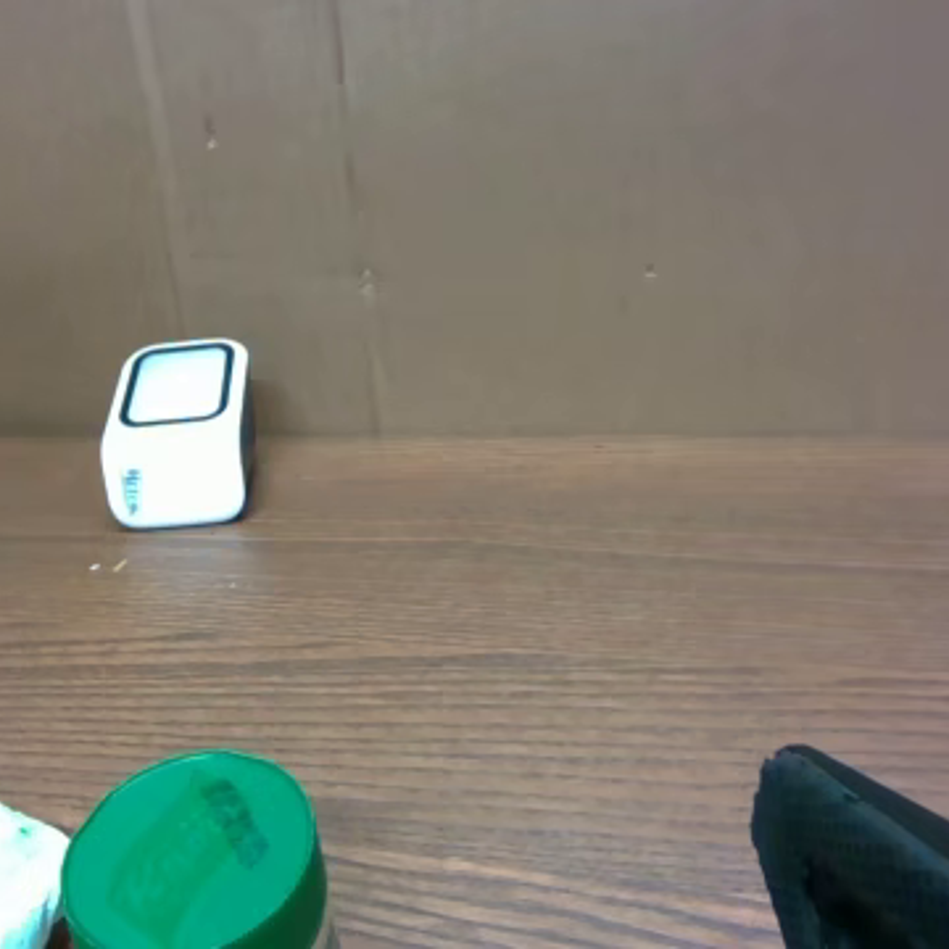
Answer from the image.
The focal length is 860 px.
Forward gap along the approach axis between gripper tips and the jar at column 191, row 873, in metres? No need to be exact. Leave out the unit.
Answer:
0.08
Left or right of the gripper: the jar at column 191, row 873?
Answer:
left
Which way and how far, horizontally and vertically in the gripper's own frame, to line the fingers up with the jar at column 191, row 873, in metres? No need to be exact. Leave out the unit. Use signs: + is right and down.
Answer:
[-0.04, 0.11]
